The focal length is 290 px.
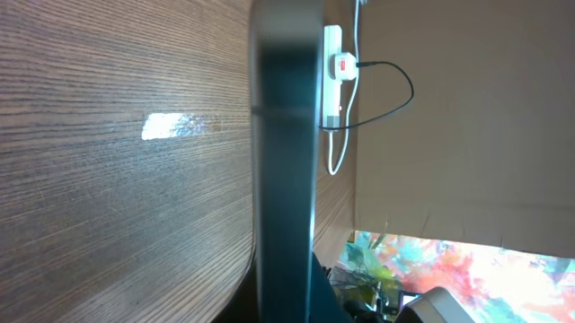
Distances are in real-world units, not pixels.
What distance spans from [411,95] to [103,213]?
87.4cm

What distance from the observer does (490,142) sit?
81.3 centimetres

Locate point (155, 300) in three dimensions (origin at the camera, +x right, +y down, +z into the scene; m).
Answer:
(-0.098, 0.102, 0.214)

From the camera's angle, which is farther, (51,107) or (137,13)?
(137,13)

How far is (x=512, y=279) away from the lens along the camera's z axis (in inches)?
82.78

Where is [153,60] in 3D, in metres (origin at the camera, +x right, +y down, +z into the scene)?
(-0.093, -0.070, 0.199)

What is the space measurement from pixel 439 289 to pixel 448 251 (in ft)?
8.205

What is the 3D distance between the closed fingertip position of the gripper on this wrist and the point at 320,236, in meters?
0.544

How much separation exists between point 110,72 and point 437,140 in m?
0.885

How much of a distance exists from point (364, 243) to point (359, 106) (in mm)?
1871

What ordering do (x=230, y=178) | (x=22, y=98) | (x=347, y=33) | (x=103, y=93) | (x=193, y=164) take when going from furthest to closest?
(x=347, y=33), (x=230, y=178), (x=193, y=164), (x=103, y=93), (x=22, y=98)

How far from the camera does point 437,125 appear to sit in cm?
85.7

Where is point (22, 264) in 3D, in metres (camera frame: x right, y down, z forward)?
(-0.126, 0.049, 0.137)

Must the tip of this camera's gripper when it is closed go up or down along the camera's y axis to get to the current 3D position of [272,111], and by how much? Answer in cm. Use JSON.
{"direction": "up", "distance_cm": 4.2}

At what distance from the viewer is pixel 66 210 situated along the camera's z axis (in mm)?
154

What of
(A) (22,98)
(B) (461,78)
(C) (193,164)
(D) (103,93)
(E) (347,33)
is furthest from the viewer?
(B) (461,78)

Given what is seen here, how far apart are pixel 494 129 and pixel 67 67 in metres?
0.950

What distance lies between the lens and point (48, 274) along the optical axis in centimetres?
14.7

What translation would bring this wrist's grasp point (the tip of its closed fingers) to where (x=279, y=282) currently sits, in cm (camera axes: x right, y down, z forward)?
(-0.1, -1.0, -3.7)

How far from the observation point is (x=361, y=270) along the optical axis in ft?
8.387

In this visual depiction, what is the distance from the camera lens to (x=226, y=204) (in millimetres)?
292

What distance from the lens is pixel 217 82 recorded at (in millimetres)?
266

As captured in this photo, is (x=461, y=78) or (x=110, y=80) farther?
(x=461, y=78)

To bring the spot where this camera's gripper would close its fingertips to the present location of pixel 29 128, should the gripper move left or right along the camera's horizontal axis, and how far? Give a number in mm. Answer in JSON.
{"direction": "left", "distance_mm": 122}

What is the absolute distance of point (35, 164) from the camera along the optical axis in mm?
140

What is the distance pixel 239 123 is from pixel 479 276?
2584 mm

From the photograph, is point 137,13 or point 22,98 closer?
point 22,98
